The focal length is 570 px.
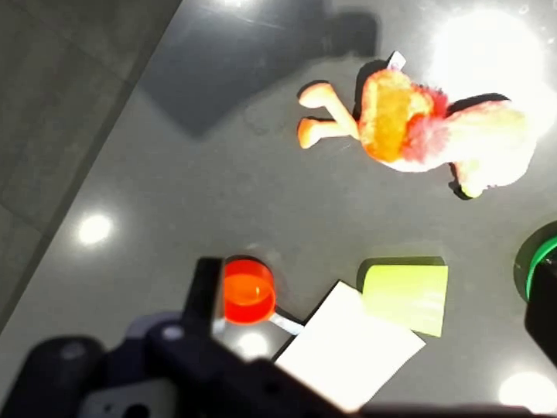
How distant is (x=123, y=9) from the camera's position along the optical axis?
1547 mm

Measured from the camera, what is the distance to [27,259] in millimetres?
1864

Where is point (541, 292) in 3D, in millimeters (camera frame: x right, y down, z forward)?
(72, 23, 154)

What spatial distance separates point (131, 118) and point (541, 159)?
0.451 meters

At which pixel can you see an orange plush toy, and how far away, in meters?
(391,126), 0.532 meters

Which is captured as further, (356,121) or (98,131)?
(98,131)

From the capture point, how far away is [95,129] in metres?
1.672

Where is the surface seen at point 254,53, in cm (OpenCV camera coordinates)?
(-2.6, -16.6, 61.3)

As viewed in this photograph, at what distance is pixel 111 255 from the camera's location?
72.9 cm

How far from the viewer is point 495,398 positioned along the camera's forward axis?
26.82 inches

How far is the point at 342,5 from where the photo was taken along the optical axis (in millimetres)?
580

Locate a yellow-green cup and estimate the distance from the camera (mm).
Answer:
(410, 291), 600 mm

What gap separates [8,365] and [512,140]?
2.426 feet

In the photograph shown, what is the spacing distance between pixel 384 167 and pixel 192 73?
0.236m

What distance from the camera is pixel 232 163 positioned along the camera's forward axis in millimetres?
656

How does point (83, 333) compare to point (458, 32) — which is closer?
point (458, 32)

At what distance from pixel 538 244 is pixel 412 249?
131 mm

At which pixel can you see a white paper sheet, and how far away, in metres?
[353, 349], 0.694 metres

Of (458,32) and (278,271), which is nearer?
(458,32)

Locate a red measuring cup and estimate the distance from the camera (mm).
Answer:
(247, 291), 682 mm

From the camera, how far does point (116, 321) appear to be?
759 mm
